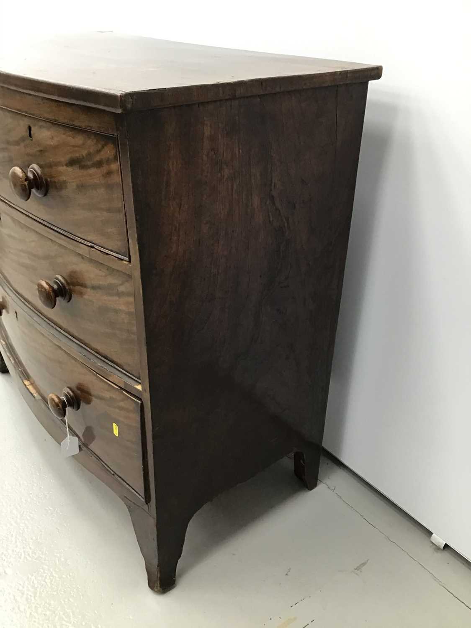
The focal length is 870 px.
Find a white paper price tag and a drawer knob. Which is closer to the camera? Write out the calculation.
White paper price tag: pixel (69, 443), depth ≈ 146.7 cm
Drawer knob: pixel (27, 181), depth ≈ 125.9 cm
Comparison: 125.9 < 146.7
Closer to the camera: drawer knob
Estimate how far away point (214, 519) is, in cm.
159.6
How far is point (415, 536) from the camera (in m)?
1.57
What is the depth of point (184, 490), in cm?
139.9
